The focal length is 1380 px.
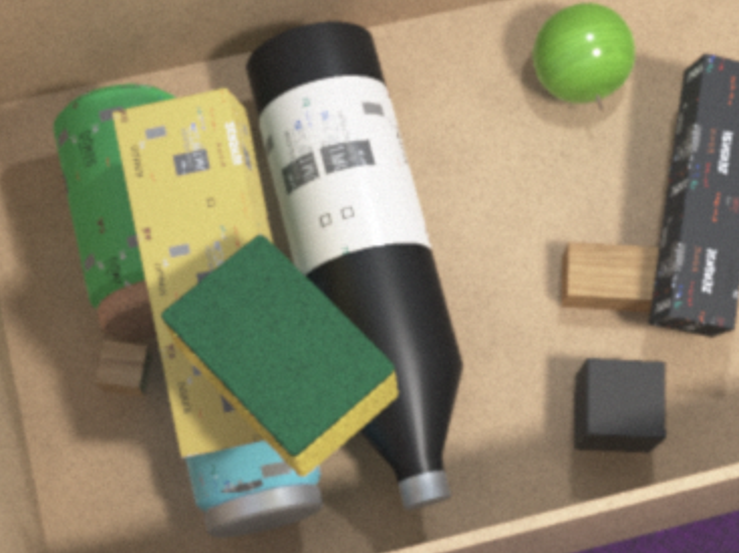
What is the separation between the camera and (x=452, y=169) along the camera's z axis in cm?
96.0

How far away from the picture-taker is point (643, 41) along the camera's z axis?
39.17 inches

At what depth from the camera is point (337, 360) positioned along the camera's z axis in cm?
70.8

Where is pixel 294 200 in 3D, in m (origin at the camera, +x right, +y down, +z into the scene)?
(-0.047, -0.048, 0.875)

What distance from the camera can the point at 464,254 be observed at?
94.1 centimetres

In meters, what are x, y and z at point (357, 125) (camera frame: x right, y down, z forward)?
(-0.007, -0.095, 0.875)

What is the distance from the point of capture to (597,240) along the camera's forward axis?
3.105 feet

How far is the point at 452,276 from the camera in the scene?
36.83 inches

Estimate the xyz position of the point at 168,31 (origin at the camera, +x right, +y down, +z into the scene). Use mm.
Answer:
(-133, -162, 929)

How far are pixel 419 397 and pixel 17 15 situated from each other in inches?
13.44

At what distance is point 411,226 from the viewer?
34.10 inches

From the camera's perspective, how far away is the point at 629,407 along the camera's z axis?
0.859 m

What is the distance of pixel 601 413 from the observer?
857 mm

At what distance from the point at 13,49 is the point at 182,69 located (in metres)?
0.123
